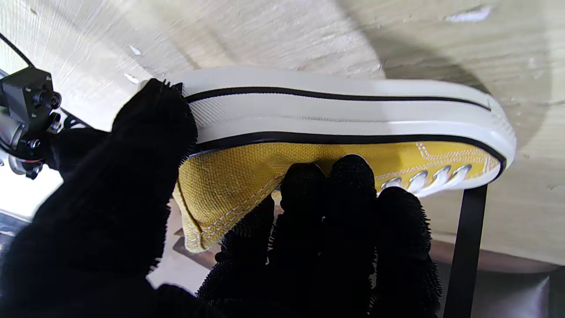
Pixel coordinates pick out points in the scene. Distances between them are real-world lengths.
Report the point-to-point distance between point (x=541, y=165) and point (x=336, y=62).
about 17.7 cm
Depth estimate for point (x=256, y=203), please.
about 11.5 cm
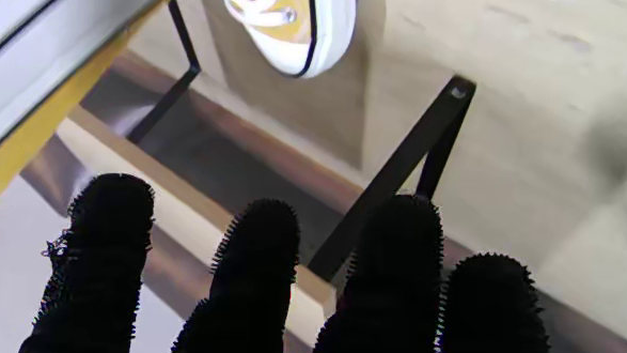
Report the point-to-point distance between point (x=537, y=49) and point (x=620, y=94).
about 4.2 cm
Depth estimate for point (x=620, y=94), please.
about 32.8 cm
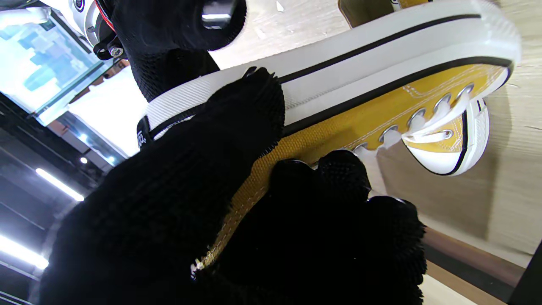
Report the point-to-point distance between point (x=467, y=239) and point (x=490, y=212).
about 11.0 cm
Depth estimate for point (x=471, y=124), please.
about 21.0 cm
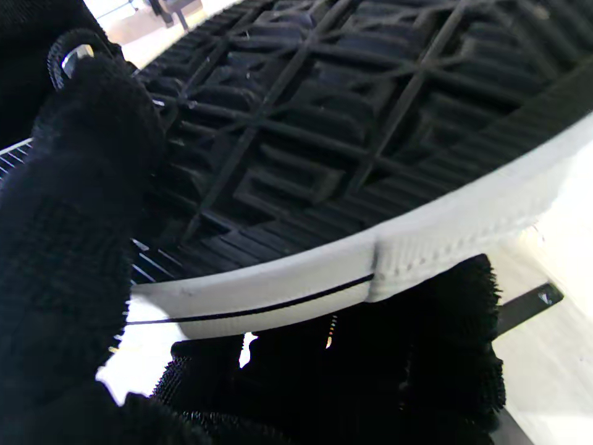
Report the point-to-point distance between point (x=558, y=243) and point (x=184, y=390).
about 25.3 cm
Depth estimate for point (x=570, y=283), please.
about 25.0 cm
